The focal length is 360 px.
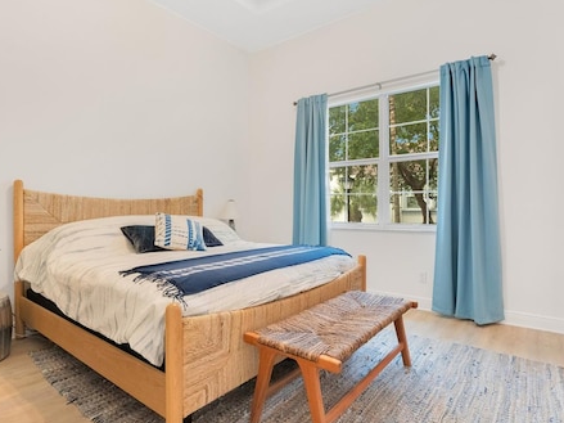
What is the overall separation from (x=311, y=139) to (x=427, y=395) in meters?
2.84

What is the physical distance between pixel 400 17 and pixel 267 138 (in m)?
1.93

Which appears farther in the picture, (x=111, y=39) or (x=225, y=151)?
(x=225, y=151)

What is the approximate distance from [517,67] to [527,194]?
3.46ft

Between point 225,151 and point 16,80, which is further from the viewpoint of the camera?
point 225,151

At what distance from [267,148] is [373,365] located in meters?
3.07

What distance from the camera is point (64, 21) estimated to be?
287 centimetres

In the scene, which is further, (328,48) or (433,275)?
(328,48)

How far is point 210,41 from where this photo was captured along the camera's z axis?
13.9 ft

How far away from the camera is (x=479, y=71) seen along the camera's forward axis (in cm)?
323

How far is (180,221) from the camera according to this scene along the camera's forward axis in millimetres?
2888

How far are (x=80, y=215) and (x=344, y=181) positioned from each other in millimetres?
2774

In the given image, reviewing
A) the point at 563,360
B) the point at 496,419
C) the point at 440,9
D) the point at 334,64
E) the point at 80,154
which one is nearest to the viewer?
the point at 496,419

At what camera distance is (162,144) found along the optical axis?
369 cm

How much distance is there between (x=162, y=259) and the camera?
7.35 ft

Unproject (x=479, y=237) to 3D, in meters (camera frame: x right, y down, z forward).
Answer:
(1.64, 0.22, 3.20)

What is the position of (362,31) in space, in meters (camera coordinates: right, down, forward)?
(0.84, -1.92, 3.93)

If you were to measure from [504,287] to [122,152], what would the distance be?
3.60m

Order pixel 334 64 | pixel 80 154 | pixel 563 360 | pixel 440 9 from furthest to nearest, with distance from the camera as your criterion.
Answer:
pixel 334 64 > pixel 440 9 > pixel 80 154 > pixel 563 360

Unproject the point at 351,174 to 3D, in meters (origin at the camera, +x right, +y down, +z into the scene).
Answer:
(0.76, -0.42, 4.15)

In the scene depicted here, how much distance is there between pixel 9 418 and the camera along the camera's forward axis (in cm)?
158

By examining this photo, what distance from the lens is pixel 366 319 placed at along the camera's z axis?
1.86 meters

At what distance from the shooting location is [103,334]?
5.49 feet
